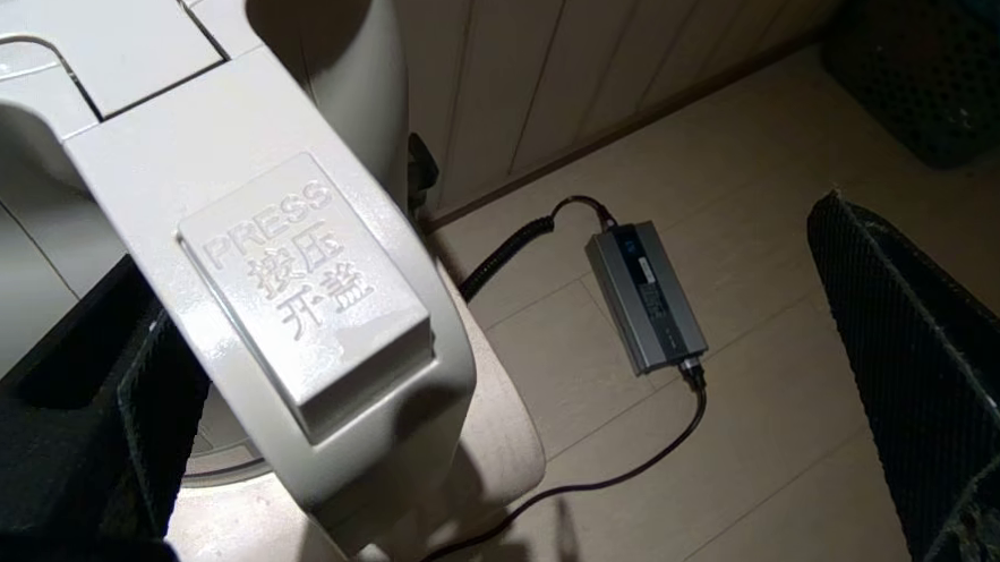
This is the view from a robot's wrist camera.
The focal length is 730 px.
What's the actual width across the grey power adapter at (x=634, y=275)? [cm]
11.0
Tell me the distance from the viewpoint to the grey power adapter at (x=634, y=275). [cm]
110.1
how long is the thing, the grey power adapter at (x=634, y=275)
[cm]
22.8
